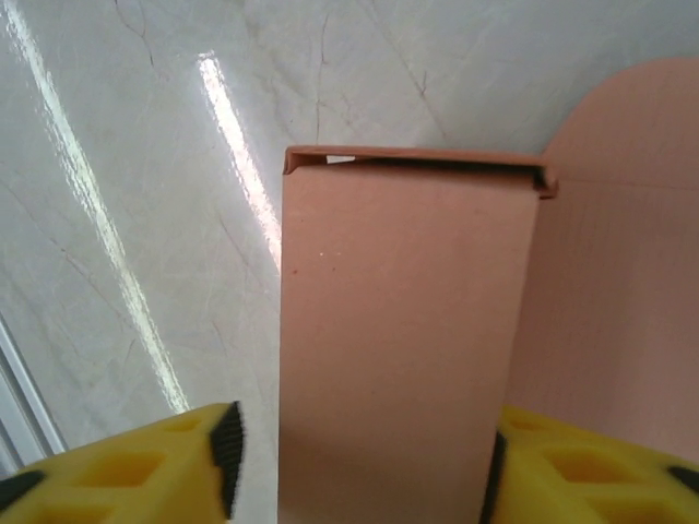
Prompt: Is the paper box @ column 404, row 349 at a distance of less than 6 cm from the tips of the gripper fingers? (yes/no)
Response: yes

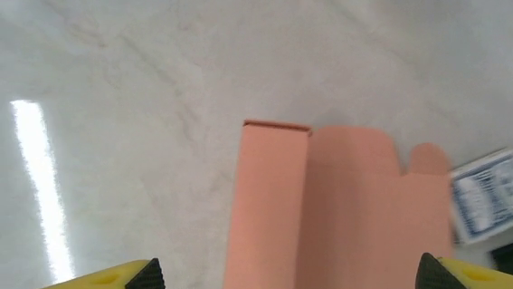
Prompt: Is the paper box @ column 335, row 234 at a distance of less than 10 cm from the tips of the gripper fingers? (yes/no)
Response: no

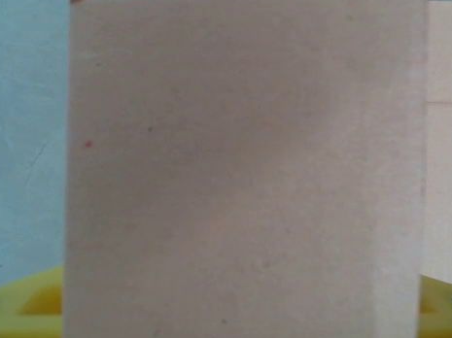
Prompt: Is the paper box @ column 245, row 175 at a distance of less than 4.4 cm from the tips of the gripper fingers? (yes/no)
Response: no

